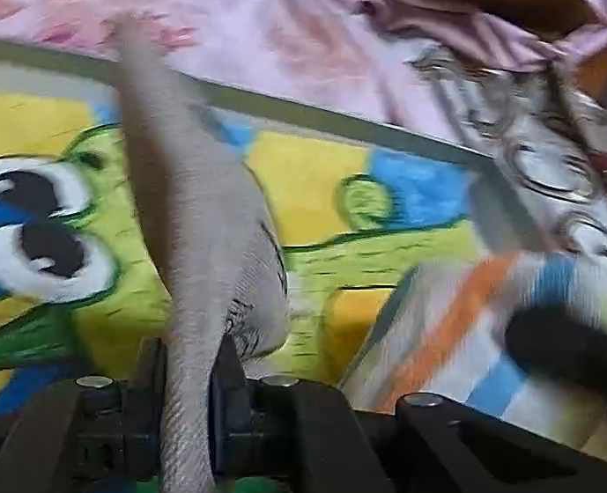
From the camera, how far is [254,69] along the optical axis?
435mm

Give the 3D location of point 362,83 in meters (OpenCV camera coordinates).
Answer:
(0.042, -0.109, 0.438)

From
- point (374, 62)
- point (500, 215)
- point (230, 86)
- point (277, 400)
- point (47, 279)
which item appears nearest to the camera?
point (277, 400)

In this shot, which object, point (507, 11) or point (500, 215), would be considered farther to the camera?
point (507, 11)

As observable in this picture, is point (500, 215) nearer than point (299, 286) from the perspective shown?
No

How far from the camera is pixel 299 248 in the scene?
31.9 cm

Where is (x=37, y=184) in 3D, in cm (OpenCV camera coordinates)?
(-11.9, -2.7, 27.9)

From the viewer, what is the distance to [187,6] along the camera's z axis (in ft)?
1.426

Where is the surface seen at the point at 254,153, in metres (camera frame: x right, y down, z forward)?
(-0.026, -0.049, 0.347)

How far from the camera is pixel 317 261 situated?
319 millimetres

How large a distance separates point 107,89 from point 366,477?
0.293m

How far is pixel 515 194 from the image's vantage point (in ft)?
1.239

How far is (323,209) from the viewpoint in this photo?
34.6 cm

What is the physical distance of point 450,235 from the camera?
373mm

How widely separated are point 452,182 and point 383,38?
0.158 m

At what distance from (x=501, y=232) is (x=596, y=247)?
6.3 cm

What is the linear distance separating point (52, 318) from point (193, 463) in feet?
0.511

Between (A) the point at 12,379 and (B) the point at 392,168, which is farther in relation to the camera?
(B) the point at 392,168

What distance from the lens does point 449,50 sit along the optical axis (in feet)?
1.611

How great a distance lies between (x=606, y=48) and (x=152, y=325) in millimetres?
461

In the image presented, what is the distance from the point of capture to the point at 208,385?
0.110 metres

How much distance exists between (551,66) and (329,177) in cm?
23.6

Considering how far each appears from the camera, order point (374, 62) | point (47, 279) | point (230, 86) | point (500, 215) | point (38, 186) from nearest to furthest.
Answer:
point (47, 279)
point (38, 186)
point (230, 86)
point (500, 215)
point (374, 62)
